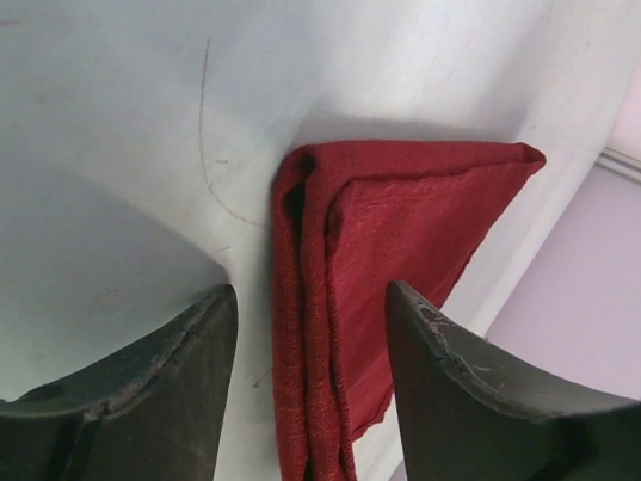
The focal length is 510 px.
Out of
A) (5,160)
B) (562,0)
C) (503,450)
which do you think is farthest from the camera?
(562,0)

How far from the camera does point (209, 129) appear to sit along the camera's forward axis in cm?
11.2

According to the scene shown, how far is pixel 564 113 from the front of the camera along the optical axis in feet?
1.392

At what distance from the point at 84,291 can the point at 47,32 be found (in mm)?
54

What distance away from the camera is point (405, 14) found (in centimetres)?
15.1

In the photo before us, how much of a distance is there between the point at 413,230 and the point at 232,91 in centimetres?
12.0

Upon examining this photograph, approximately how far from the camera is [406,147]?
7.01 inches

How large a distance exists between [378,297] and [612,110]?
25.19 inches

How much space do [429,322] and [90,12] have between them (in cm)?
8.3

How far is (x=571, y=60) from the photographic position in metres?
0.348

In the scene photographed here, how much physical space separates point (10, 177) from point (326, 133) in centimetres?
8.9

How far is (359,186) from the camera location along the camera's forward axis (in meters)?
0.155

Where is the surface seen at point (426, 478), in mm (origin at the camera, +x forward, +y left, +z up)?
(88, -18, -40)

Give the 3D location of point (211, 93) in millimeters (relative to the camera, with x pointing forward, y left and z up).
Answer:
(107, 23, 31)

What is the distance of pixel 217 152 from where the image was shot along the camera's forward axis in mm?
118

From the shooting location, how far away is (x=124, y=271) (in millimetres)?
114

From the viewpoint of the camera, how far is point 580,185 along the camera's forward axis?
0.926m

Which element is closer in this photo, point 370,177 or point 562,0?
point 370,177

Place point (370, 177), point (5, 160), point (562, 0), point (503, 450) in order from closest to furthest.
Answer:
point (503, 450), point (5, 160), point (370, 177), point (562, 0)

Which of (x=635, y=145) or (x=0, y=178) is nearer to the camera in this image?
(x=0, y=178)

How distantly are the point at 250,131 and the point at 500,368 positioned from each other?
0.251 ft

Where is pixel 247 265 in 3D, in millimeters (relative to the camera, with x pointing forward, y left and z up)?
(155, 22, -7)

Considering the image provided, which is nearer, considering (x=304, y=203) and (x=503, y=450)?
(x=503, y=450)
